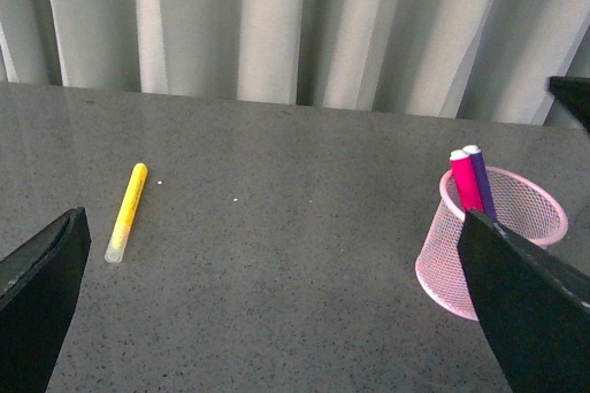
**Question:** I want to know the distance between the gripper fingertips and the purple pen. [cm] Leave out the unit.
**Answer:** 30

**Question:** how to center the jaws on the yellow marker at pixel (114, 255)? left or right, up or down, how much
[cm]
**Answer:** 11 left, 23 down

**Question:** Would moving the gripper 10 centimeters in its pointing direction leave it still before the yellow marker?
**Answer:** yes

